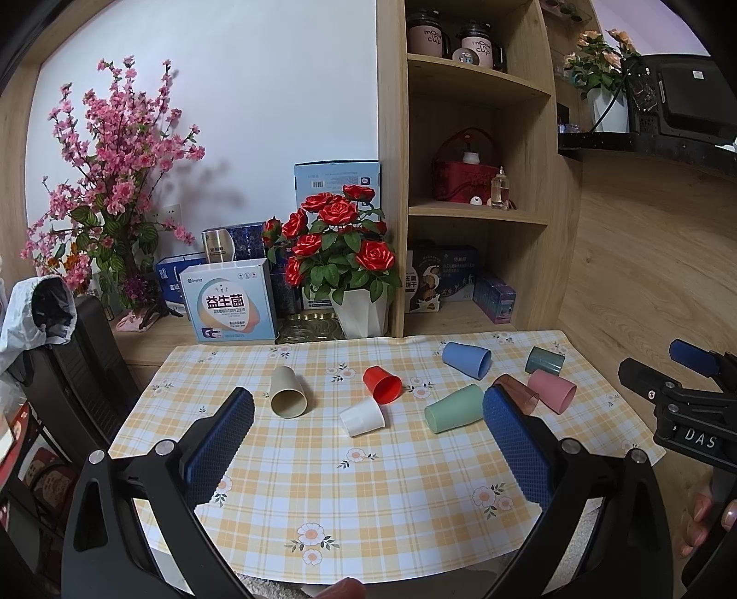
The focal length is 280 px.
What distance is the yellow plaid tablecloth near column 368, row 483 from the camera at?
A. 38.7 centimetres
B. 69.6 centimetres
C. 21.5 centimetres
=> A
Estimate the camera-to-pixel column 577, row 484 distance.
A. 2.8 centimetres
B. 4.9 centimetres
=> B
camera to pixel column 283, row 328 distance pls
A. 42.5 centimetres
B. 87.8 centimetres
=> B
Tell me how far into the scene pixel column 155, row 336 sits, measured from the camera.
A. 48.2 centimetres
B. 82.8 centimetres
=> B
